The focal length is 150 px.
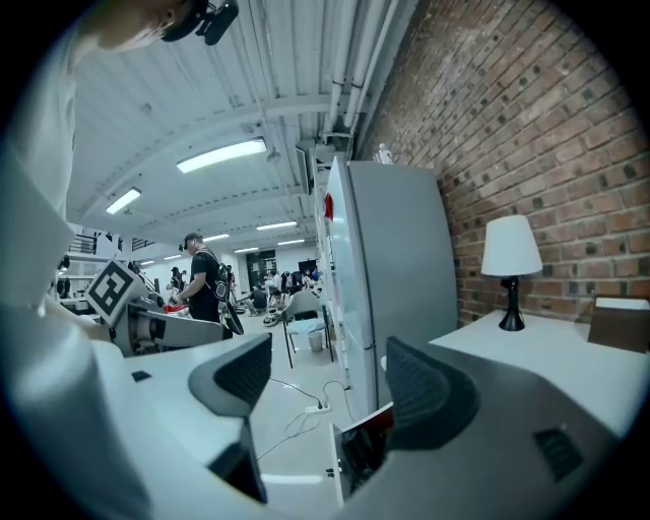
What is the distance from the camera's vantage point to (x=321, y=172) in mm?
1229

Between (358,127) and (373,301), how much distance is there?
82.64 inches

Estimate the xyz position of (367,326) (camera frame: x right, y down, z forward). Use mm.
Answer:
(157, 264, 575)

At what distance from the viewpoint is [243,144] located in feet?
4.49

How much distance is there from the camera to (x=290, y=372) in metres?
1.44

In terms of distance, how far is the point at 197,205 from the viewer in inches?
113.03

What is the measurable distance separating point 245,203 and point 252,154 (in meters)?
1.26

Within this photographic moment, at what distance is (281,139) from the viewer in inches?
72.42

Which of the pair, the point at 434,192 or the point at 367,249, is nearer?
the point at 367,249

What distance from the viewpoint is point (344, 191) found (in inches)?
23.74

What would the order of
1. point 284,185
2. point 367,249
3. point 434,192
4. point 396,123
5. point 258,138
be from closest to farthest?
point 367,249
point 434,192
point 396,123
point 258,138
point 284,185

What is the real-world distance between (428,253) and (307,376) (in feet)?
5.14

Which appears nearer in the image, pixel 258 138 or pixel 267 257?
pixel 258 138

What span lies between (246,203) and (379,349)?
357.6 cm

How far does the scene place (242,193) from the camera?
2.96m

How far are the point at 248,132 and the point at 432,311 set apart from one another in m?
2.70

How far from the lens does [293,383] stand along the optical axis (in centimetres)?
125.5

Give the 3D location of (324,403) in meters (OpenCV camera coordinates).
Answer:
(-0.027, 1.133, 0.953)

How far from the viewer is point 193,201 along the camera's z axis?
8.818ft

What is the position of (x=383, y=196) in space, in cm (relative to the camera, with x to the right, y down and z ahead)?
(24.6, -28.4, 62.9)

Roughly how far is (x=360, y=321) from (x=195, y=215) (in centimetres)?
426.0

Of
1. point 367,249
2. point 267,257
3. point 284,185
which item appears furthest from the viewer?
point 267,257
